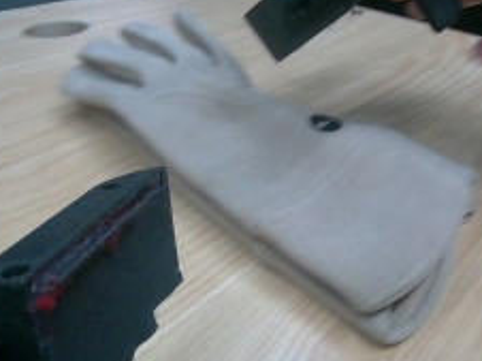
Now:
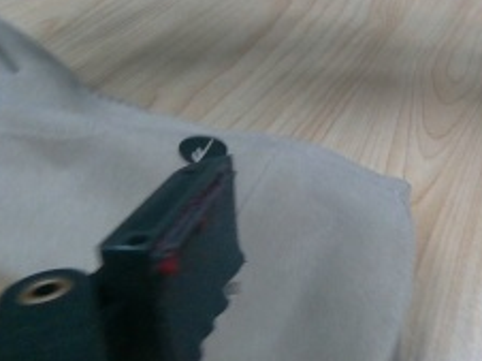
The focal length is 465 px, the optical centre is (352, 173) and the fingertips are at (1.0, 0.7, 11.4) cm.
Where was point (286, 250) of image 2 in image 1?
[369, 191]
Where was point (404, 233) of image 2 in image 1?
[461, 195]
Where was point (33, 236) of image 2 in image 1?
[202, 160]
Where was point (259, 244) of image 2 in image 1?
[349, 184]
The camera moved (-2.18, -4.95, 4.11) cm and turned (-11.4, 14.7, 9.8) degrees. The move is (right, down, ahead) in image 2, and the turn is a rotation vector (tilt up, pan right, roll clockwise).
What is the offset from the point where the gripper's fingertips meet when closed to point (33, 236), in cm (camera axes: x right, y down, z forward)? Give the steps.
Same point in image 1: (202, 160)
Lens distortion: small
With the camera's turn undone = (202, 160) rotated by (11.4, -14.7, -9.8) degrees = (41, 99)
Disparity in y = 99 - 236 = -137 px
Pixels from centre = 99 - 173 = -74 px
Depth = (focal length * move down - pixels from centre * move ahead) / disparity = (465 * (-4.95) - (-74) * 4.11) / (-137) = (-2301.75 - (-304.14)) / (-137) = -1997.61 / (-137) = 14.6 cm
Right of the camera = (x - centre x) * depth / focal length = (33 - 352) * 14.6 / 465 = -10.0 cm
Down from the camera = (y - centre y) * depth / focal length = (236 - 173) * 14.6 / 465 = 2.0 cm
From the fingertips = (right, down, depth) - fingertips = (-10.0, 2.0, 14.6) - (1.0, 0.7, 11.4) = (-11.0, 1.3, 3.2) cm
Between the fingers? no
